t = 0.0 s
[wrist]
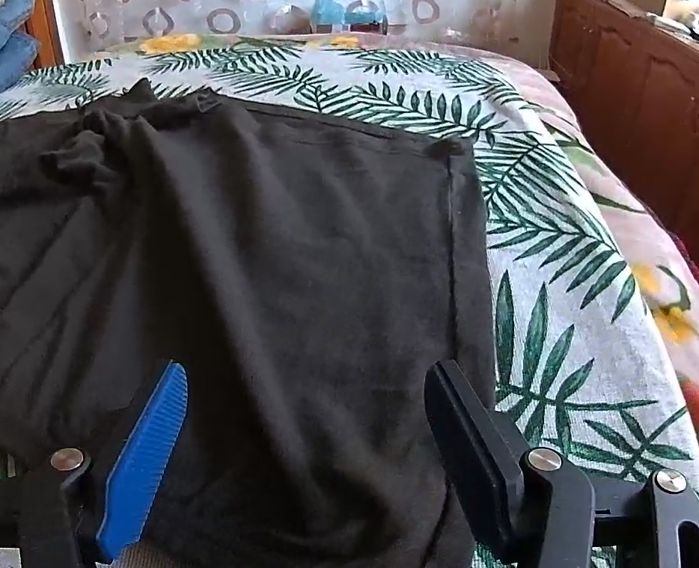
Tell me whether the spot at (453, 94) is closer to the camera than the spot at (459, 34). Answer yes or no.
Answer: Yes.
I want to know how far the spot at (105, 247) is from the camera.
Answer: 21.2 cm.
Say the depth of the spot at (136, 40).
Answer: 201.6 cm.
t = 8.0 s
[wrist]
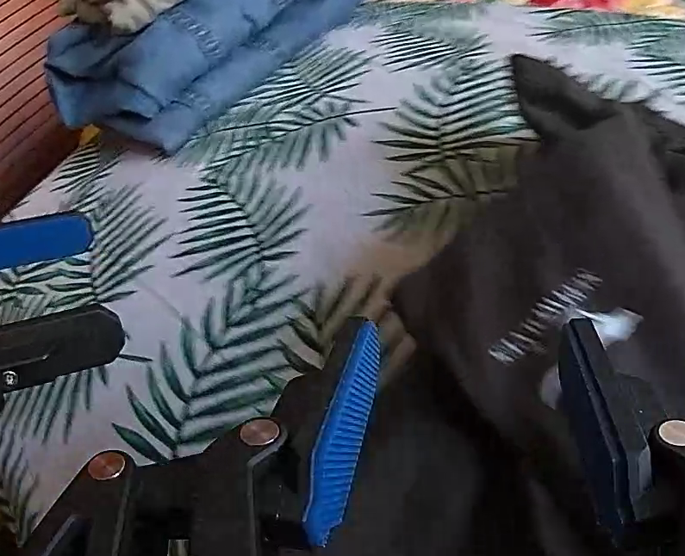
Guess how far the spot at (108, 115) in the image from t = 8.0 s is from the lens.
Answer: 39.0 cm.
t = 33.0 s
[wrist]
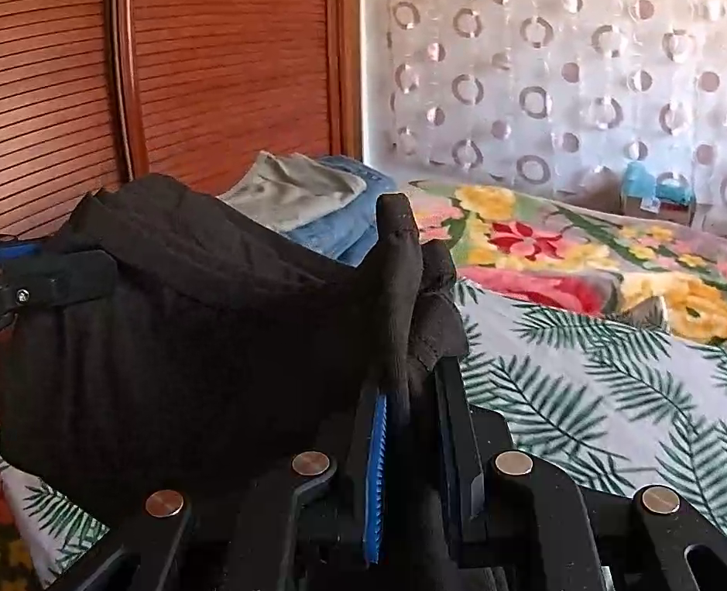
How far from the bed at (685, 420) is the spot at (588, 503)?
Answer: 35.7 cm.
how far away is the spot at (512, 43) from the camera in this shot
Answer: 191.0 cm.
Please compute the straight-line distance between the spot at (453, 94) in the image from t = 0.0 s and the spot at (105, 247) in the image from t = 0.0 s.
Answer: 28.8 cm.
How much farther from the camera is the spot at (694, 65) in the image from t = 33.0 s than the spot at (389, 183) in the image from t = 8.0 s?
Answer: 122.0 cm.
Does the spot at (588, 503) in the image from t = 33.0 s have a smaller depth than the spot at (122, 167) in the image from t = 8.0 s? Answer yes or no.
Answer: Yes.
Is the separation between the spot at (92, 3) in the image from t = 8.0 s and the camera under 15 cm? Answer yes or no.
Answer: No.
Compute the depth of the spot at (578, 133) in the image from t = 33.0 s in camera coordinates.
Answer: 194.3 cm.
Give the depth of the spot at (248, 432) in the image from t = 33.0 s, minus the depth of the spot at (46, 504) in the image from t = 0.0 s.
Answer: 8.8 cm.
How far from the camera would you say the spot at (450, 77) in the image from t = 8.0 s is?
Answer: 35.1 cm.
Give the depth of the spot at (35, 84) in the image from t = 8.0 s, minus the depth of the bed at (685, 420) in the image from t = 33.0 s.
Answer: 44.9 cm.
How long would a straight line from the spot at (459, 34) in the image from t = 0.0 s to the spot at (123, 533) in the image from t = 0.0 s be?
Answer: 228.1 cm.
